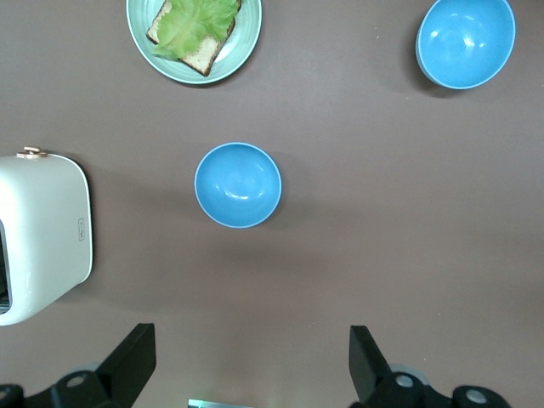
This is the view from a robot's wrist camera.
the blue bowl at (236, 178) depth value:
21.9 inches
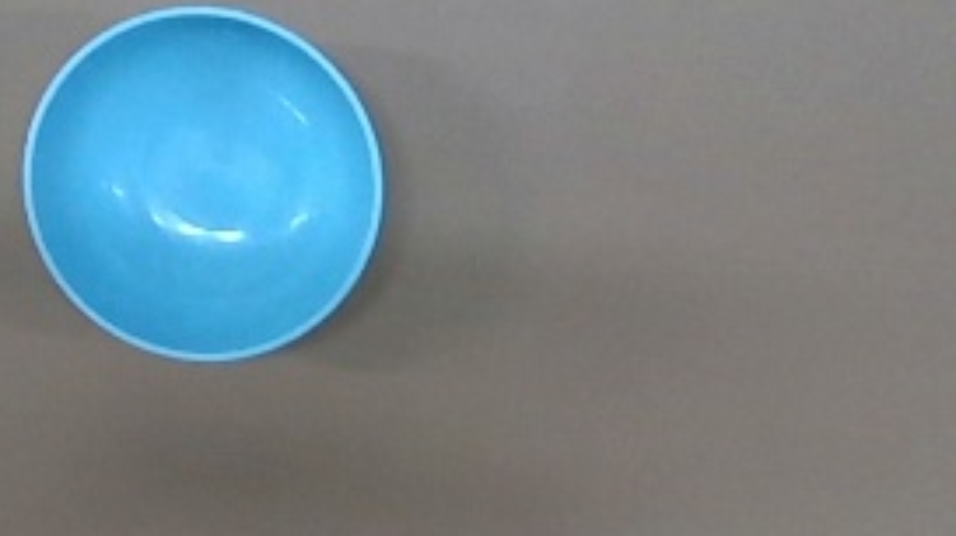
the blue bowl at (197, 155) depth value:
21.9 inches
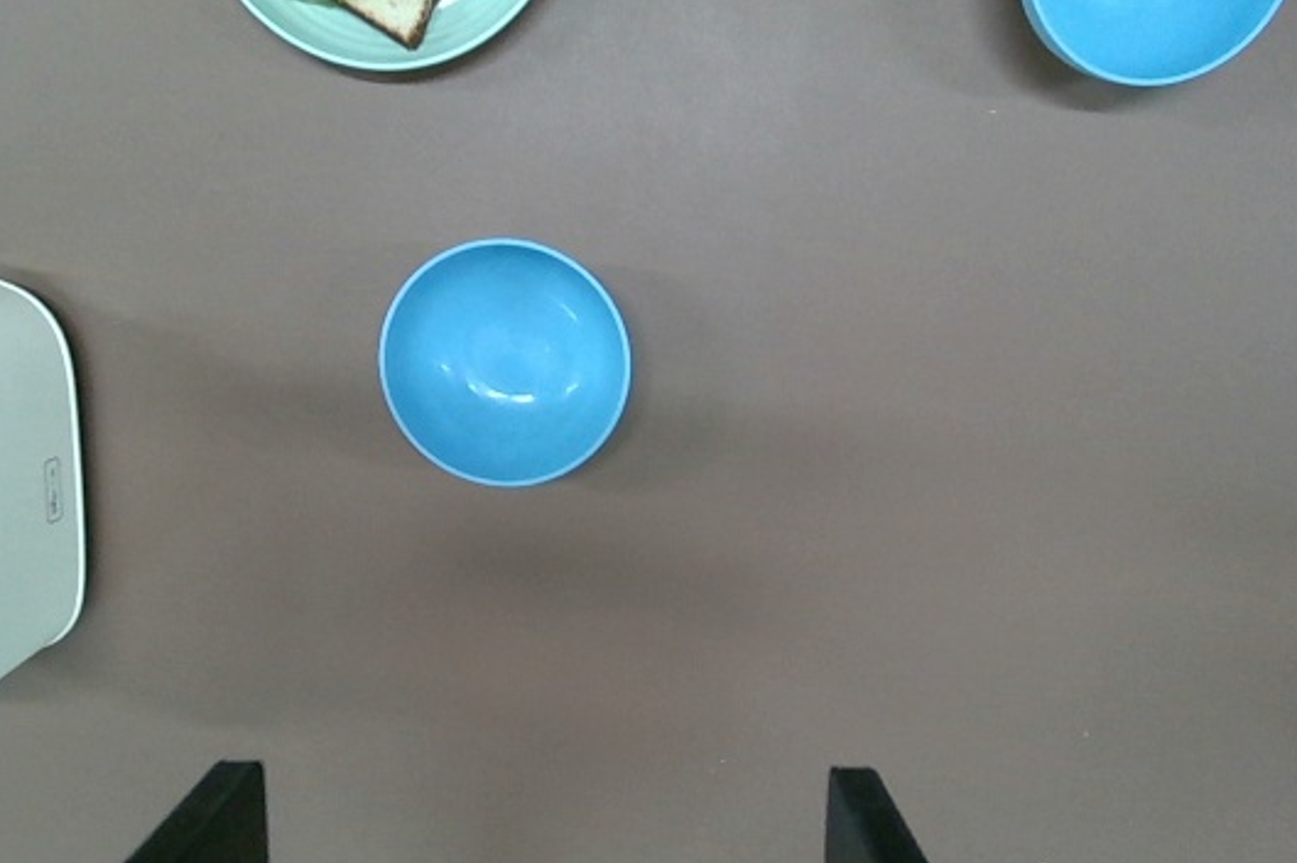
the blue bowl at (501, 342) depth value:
21.9 inches
